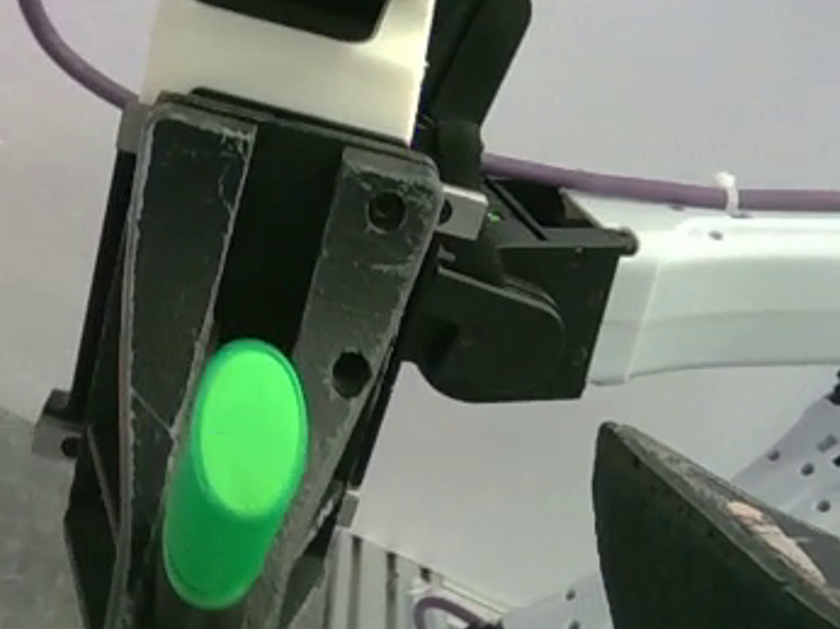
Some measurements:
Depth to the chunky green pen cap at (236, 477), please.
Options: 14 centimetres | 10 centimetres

14 centimetres

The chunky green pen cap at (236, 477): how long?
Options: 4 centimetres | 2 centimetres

4 centimetres

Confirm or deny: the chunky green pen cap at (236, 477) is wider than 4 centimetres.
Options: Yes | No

No

